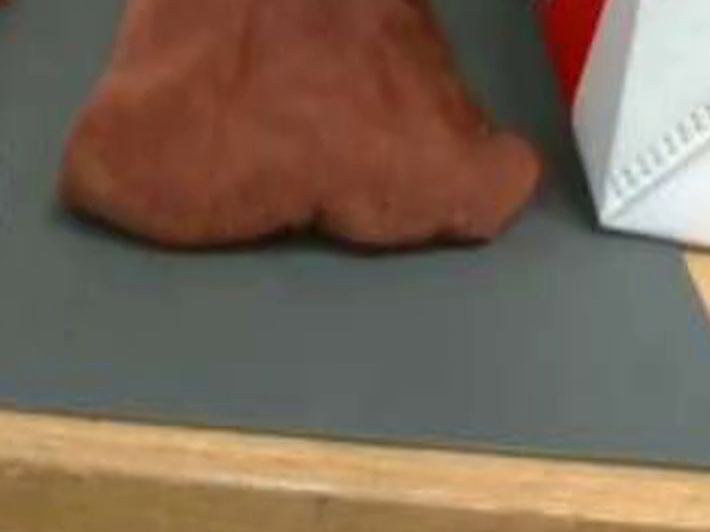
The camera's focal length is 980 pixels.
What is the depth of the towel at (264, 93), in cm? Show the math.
Real size ~ 14.9 cm
Opposite edges: (96, 81), (487, 110)
Size in pixels = sqrt((487 - 96)**2 + (110 - 81)**2) = 392 px
Distance = focal length * real size / size in pixels = 980 * 14.9 / 392 = 37.2 cm
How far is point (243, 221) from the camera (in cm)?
30.5
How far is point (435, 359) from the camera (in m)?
0.273
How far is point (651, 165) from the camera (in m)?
0.319
